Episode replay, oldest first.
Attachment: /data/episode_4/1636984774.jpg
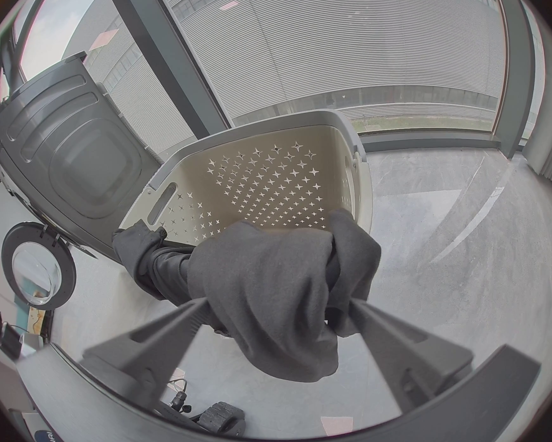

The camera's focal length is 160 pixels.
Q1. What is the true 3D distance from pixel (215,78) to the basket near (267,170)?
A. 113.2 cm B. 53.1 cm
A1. B

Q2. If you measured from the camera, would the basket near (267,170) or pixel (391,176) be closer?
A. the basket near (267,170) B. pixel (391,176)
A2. A

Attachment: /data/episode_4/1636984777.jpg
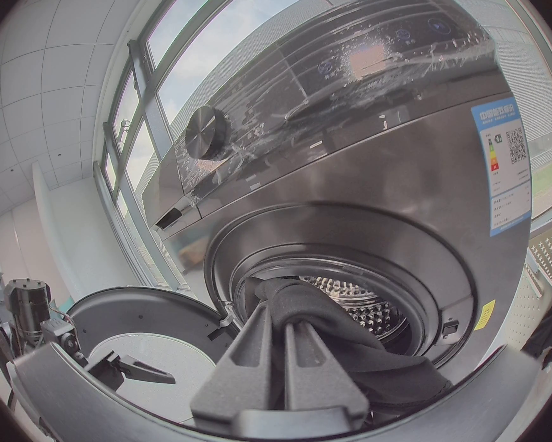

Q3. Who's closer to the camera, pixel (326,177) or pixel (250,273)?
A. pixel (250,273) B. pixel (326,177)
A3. B

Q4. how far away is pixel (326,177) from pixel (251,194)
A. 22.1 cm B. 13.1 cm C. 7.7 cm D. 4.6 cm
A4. C

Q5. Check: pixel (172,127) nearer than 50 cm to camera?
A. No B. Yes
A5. A

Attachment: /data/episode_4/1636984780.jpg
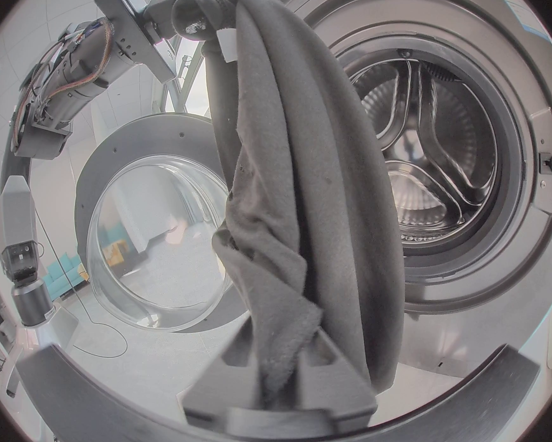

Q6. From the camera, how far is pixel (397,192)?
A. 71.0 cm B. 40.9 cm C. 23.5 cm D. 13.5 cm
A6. B

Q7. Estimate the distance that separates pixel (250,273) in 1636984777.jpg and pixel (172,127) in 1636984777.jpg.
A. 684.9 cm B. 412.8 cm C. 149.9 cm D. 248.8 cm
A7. C

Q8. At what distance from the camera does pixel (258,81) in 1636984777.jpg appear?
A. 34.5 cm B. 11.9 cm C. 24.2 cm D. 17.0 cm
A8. B

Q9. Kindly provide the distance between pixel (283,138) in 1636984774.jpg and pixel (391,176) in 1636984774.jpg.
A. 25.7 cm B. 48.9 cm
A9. B

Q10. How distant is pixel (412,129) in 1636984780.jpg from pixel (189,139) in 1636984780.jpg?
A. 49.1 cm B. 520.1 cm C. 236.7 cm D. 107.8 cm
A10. A

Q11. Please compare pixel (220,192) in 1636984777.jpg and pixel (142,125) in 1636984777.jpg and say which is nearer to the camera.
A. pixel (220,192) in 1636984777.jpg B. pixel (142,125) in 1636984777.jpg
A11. A

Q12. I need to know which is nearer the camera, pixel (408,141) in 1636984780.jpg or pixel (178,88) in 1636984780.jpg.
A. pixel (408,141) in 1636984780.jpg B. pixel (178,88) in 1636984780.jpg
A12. A

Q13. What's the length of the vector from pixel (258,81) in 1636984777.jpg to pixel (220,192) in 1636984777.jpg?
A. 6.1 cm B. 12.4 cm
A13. B

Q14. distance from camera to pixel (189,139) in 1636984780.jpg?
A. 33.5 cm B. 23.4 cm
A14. B

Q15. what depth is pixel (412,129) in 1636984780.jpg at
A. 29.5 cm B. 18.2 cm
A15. A

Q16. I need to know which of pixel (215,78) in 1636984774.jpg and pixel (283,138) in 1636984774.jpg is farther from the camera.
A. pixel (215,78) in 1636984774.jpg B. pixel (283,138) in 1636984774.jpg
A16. A

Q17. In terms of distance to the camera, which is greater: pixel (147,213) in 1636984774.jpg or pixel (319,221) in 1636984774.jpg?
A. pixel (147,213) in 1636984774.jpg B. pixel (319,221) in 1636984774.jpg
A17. B

